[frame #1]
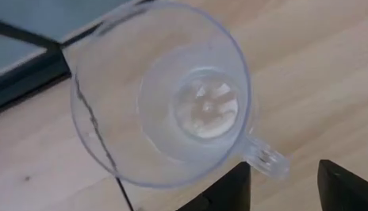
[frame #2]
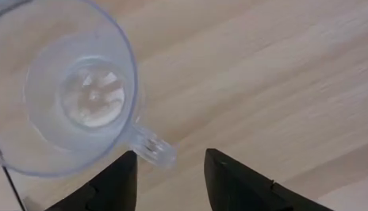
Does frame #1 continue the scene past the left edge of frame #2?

yes

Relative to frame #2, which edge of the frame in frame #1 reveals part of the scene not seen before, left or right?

left

